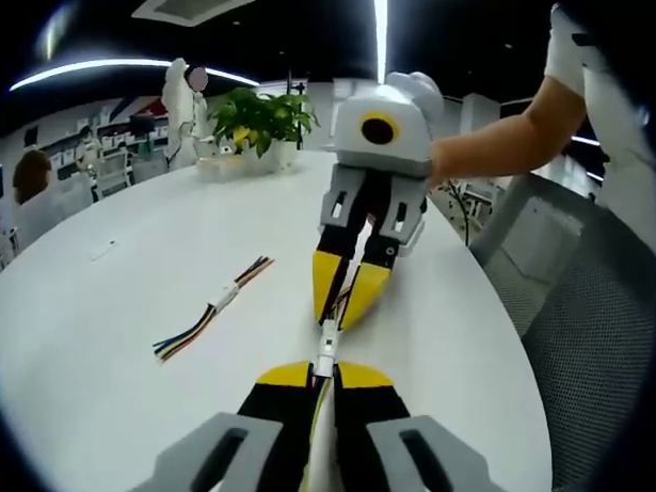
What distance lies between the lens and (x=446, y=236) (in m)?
0.364

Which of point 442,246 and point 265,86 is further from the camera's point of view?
point 265,86

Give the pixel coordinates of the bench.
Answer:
(116, 291)

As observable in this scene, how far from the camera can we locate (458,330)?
169 mm

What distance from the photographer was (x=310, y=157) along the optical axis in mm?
1271

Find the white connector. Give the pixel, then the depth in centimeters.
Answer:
(326,346), 13.1 centimeters

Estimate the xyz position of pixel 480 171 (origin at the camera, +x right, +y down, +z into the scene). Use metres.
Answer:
(0.203, -0.103, 0.239)

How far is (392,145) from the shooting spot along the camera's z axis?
0.145 meters

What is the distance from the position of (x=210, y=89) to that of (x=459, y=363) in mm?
6600

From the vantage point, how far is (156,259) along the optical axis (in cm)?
23.0

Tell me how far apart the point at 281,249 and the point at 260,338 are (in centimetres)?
13.9

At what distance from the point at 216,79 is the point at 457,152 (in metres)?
6.080

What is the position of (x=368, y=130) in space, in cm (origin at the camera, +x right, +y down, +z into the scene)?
(2.8, -8.1, 14.2)

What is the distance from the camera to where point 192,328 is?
0.492ft

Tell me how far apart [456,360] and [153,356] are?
237mm

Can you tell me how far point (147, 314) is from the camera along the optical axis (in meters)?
0.152

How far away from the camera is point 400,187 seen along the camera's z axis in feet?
0.549

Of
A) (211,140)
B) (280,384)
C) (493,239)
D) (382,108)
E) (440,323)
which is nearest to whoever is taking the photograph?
(280,384)

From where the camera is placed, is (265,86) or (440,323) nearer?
(440,323)
